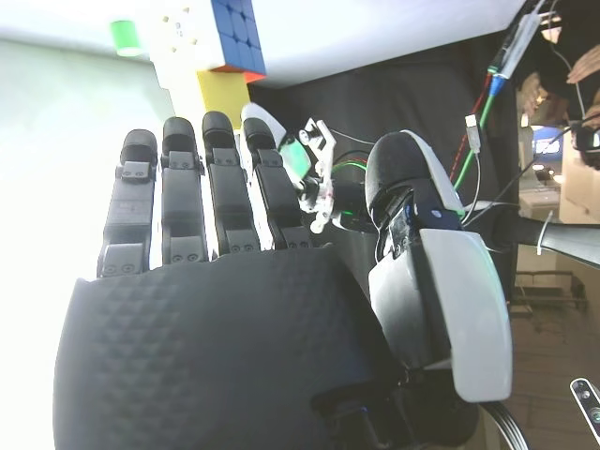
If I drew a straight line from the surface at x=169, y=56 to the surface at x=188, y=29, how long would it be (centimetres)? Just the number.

3.6

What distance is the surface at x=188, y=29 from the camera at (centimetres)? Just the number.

29.8

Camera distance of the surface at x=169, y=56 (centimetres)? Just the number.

31.2

